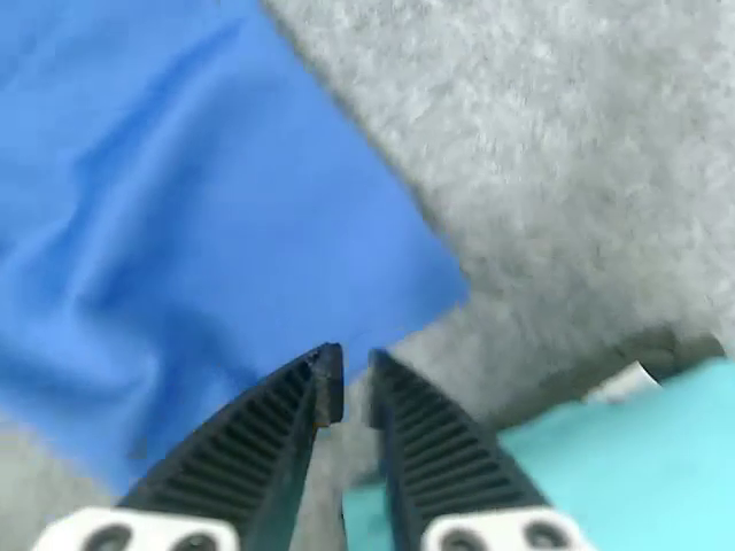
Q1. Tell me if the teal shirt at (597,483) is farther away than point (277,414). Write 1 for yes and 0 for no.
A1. 1

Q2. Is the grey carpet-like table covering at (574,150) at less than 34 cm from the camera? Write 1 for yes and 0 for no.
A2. 1

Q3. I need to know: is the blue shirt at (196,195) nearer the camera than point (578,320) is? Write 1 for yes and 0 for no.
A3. 1

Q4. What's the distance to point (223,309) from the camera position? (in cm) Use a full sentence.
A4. From where the picture was taken, point (223,309) is about 20 cm away.

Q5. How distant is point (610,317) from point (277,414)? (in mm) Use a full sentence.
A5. Point (277,414) and point (610,317) sit about 178 mm from each other.

